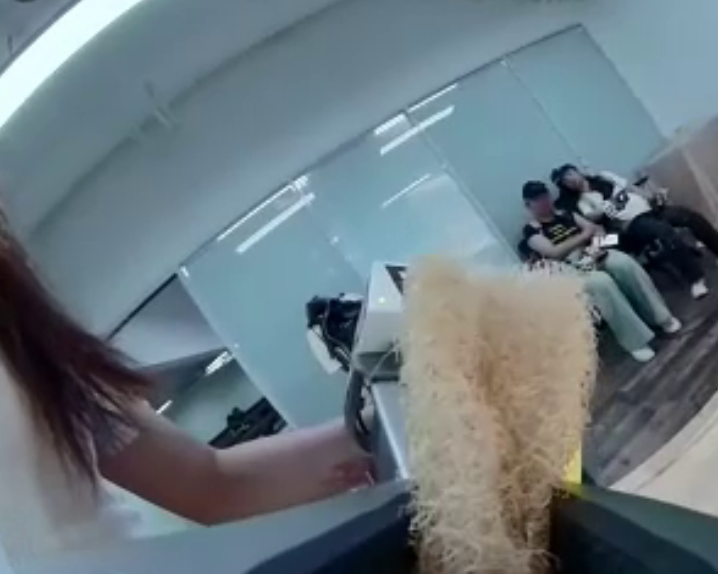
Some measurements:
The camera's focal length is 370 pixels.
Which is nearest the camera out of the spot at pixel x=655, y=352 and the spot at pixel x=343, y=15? the spot at pixel x=655, y=352
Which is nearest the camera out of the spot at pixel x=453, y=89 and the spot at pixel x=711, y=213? the spot at pixel x=711, y=213
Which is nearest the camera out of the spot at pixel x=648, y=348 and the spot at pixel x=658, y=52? the spot at pixel x=648, y=348
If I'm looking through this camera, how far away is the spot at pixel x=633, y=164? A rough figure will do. 9ft
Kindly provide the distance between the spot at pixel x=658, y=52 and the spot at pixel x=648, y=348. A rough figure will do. 9ft
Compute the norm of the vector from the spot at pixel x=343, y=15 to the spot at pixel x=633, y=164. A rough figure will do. 10ft
